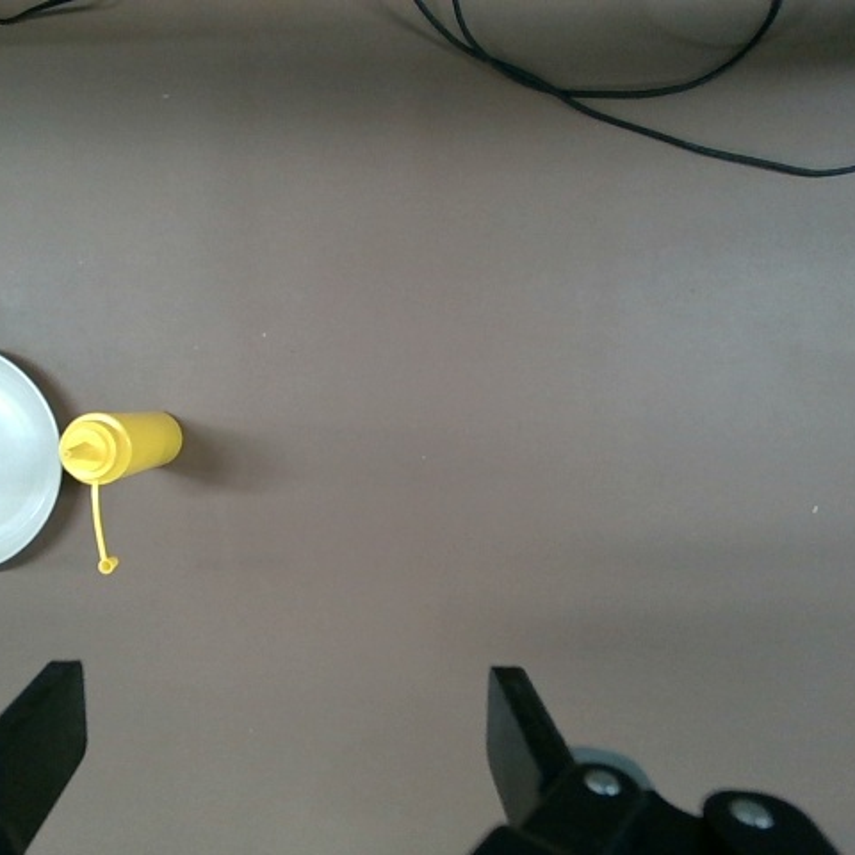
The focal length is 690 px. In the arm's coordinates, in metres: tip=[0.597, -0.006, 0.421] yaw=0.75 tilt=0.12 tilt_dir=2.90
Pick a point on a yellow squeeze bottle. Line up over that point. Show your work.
Yellow squeeze bottle: pixel (105, 446)
Spot straight below the gripper: (352, 491)
Offset right in the image ≈ -0.153 m
Offset up in the image ≈ 0.047 m
Image right, in the arm's axes = (cos(yaw), sin(yaw)) = (cos(0.75), sin(0.75)) = (0.732, 0.682)
Image up, in the arm's axes = (-sin(yaw), cos(yaw)) = (-0.682, 0.732)
Move = offset right · image right + offset up · image up = -0.153 · (0.732, 0.682) + 0.047 · (-0.682, 0.732) = (-0.144, -0.070) m
New position = tip + move = (0.597, -0.006) + (-0.144, -0.070) = (0.453, -0.076) m
Length of the move = √((-0.144)² + (-0.070)²) = 0.160 m
Lined up before moving (within 0.02 m)? 0.160 ≥ 0.02, so no
